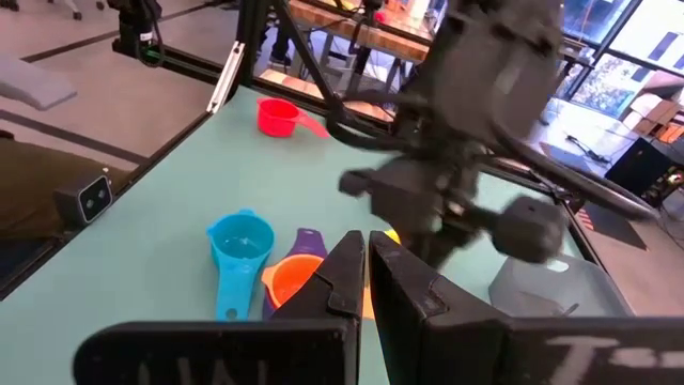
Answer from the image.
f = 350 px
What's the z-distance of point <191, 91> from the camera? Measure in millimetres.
It's about 2471 millimetres away.
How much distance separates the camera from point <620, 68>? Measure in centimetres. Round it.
It's roughly 391 centimetres from the lens.
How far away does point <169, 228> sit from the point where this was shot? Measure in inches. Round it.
Looks like 17 inches.
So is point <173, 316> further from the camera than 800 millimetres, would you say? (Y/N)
N
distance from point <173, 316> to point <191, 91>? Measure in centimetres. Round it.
It comes to 246 centimetres.
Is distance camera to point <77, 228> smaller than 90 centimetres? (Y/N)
Y
